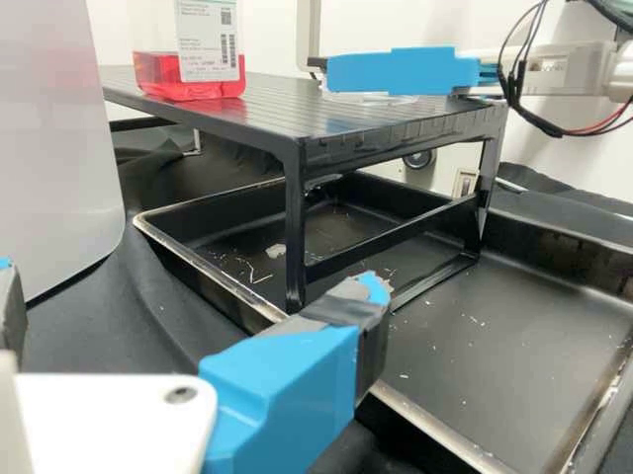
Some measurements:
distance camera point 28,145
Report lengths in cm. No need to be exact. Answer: Point 28,145 sits about 31 cm away.
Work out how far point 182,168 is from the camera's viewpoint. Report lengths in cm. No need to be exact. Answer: The depth is 66 cm.
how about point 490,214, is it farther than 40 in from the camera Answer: No
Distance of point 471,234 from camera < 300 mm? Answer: No
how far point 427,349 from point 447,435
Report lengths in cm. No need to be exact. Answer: That's roughly 12 cm.
